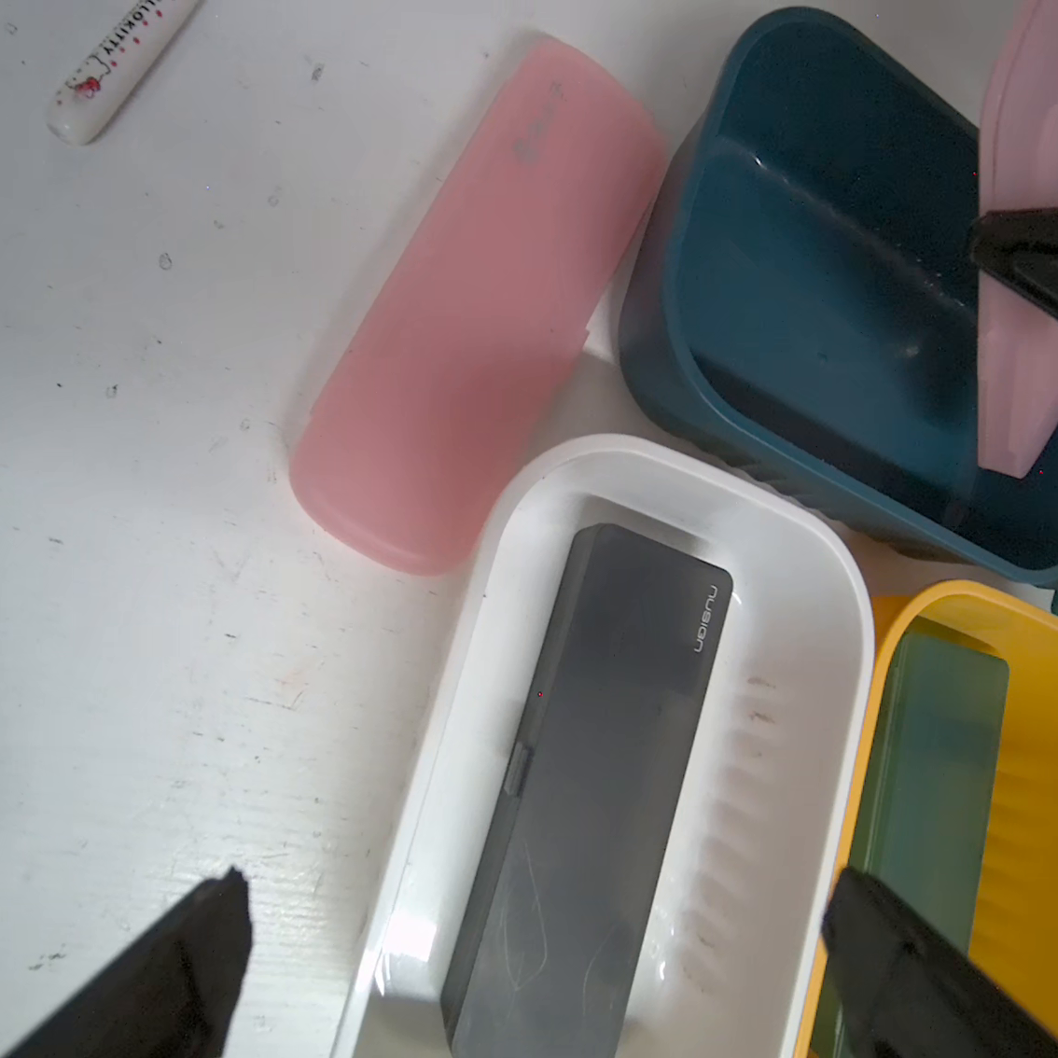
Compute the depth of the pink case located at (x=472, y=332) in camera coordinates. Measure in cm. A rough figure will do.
about 25 cm
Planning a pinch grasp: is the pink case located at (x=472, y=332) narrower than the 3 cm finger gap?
no
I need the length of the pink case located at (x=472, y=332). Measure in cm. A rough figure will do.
about 21 cm
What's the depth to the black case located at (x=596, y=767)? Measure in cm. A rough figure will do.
about 25 cm
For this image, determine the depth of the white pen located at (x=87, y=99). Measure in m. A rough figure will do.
about 0.21 m
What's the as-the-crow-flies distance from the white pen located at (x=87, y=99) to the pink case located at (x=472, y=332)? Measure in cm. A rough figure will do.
about 15 cm
